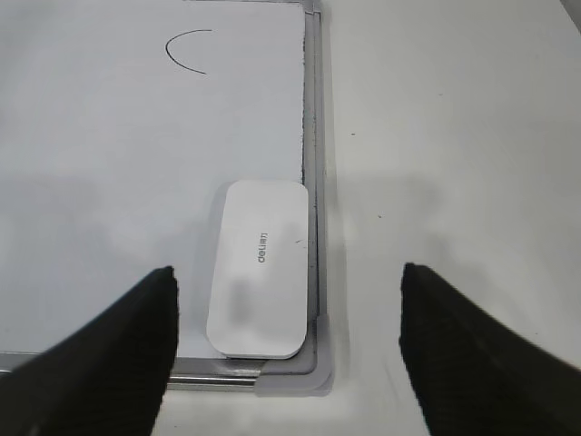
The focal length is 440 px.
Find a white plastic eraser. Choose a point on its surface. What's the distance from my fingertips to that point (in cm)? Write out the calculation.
Where the fingertips would meet: at (288, 294), depth ≈ 12.1 cm
White plastic eraser: at (257, 317), depth ≈ 26.9 cm
Forward = object depth - fingertip depth = 26.9 - 12.1 = 14.8 cm
Right of the fingertips ≈ -2.0 cm
Down from the fingertips ≈ 4.5 cm
Straight-line distance = √(forward² + right² + down²) = √(14.8² + (-2.0)² + 4.5²) = 15.6 cm
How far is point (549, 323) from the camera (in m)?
0.31
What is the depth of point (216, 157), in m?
0.39
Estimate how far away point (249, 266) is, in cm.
28.7
